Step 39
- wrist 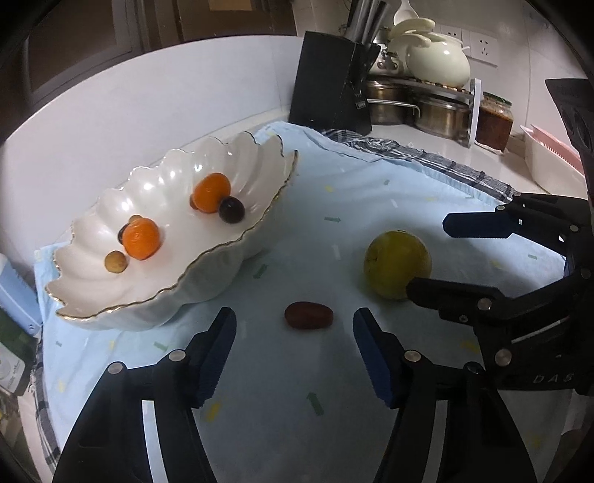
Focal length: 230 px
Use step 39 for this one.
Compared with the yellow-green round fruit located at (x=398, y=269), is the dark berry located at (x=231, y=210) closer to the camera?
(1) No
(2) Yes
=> (1)
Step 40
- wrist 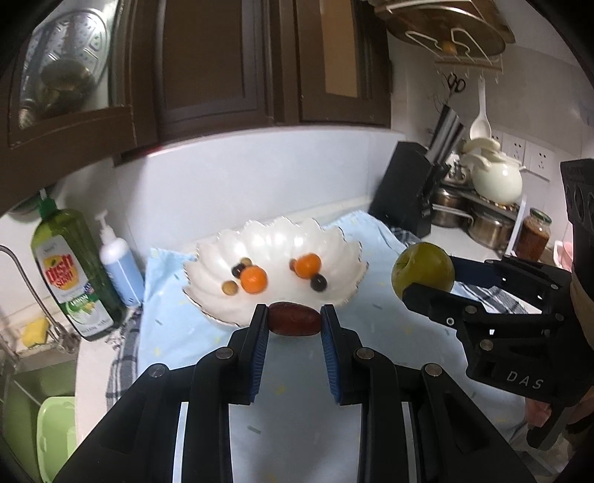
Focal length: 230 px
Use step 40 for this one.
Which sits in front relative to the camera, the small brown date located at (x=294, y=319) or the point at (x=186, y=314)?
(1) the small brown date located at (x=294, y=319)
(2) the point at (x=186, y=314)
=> (1)
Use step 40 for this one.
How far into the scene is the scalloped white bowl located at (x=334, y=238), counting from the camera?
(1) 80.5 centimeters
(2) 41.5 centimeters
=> (2)
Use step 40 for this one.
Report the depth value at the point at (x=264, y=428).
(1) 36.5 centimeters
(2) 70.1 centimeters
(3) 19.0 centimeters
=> (3)
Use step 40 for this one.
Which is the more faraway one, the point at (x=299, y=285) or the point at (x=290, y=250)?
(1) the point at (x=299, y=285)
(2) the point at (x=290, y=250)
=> (2)
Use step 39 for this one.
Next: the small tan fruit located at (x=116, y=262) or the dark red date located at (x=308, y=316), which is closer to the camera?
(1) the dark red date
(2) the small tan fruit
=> (1)
